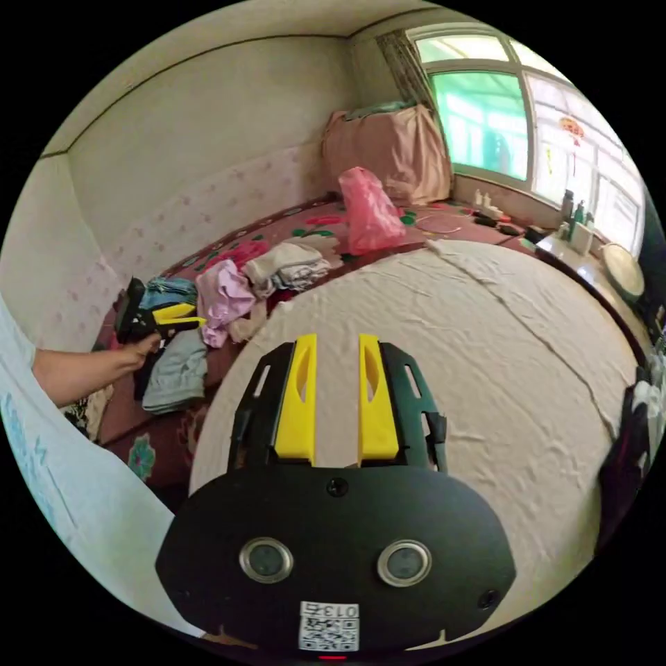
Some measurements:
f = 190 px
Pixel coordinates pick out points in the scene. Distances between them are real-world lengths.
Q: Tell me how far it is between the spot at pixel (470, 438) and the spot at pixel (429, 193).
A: approximately 1329 millimeters
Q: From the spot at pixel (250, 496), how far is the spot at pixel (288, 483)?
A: approximately 12 millimeters
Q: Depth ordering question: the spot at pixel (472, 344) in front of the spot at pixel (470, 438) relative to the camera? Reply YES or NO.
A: NO
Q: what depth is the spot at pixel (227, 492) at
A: approximately 40 millimeters
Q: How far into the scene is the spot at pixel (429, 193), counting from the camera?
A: approximately 920 millimeters
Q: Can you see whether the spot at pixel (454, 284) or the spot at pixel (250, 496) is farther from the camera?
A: the spot at pixel (454, 284)
